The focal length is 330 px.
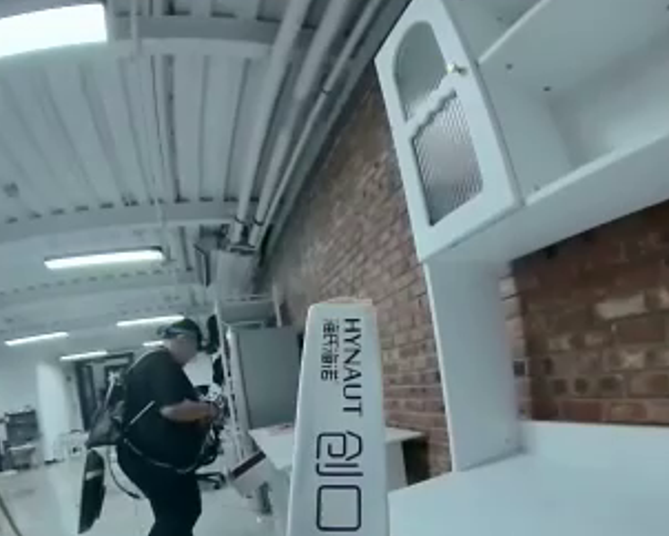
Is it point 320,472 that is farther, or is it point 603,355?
point 603,355

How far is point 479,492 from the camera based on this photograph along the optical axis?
19.71 inches

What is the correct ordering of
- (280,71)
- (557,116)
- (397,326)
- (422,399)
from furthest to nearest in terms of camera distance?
(280,71)
(397,326)
(422,399)
(557,116)

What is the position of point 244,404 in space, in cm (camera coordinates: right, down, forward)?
(-69.6, 99.2, 235.1)

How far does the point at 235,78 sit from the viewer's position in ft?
6.888

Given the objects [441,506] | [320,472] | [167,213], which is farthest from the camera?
[167,213]

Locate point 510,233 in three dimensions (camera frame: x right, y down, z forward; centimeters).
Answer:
(35.5, -8.5, 65.9)

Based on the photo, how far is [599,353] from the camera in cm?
63.2

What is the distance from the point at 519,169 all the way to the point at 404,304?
902 millimetres

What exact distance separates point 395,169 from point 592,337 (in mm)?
1070

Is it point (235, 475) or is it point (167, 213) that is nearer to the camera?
point (235, 475)

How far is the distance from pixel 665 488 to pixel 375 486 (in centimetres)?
62.8

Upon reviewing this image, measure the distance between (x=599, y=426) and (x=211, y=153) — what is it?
2912 millimetres

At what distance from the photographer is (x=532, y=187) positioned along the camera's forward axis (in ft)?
1.875

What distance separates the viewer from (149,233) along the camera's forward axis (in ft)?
11.312

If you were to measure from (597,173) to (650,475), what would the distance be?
522 mm

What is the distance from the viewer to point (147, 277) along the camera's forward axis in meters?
4.188

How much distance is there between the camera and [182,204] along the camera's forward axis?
10.341 feet

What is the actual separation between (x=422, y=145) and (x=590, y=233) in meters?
0.441

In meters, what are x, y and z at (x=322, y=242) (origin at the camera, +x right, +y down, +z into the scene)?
(-0.081, -0.171, 2.311)

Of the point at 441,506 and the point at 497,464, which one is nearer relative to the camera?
the point at 441,506

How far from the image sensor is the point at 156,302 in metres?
4.243

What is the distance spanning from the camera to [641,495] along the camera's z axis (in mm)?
322
